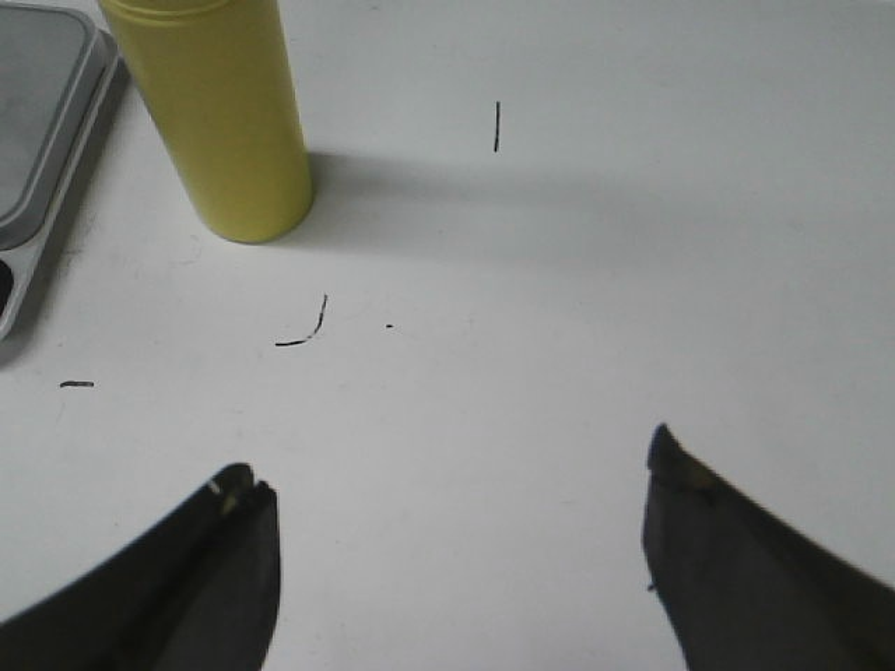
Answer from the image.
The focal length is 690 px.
Guess how far the scale @ (60, 63) is from the lens. I need it in millimeters.
360
What lateral correction lines the TCP up with the scale @ (60, 63) in millimeters? Count right as positive.
-203
The bottle @ (206, 62) — how much sideways and how much up or down to line up in millimeters? Count right and down as positive.
[-91, -70]
Along the gripper's axis, how far is the bottle @ (206, 62) ahead of the jaws in millimeters?
173
